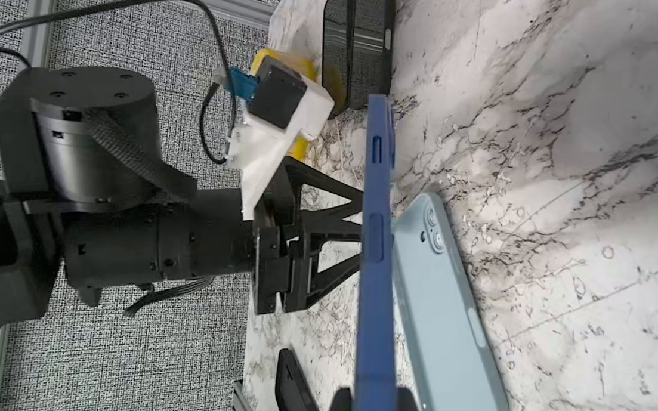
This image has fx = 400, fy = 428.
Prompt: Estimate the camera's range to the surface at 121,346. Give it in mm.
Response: 788 mm from the camera.

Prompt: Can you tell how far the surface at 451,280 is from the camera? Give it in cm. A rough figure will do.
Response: I'd estimate 27 cm.

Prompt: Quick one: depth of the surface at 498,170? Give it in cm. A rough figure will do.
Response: I'd say 24 cm.

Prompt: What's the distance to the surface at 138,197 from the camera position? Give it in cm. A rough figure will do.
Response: That's 25 cm.

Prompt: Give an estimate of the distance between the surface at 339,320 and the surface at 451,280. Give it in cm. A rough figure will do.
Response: That's roughly 19 cm.

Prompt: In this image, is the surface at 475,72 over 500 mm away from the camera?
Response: No.

